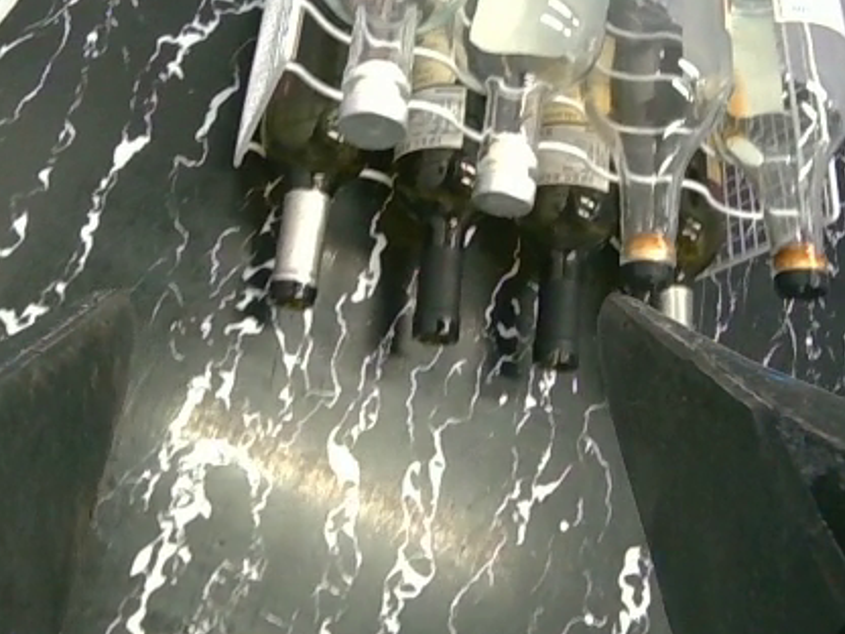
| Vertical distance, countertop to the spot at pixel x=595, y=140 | 0.097 meters |
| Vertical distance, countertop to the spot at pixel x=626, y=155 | 0.104 meters |
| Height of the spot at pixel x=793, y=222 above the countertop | 0.156 meters |
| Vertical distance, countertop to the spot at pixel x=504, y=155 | 0.152 meters |
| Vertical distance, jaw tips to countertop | 0.350 meters |
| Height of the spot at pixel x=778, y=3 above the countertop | 0.188 meters |
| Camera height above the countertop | 0.488 meters |
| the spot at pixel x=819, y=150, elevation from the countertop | 0.158 meters |
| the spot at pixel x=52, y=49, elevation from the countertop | 0.000 meters |
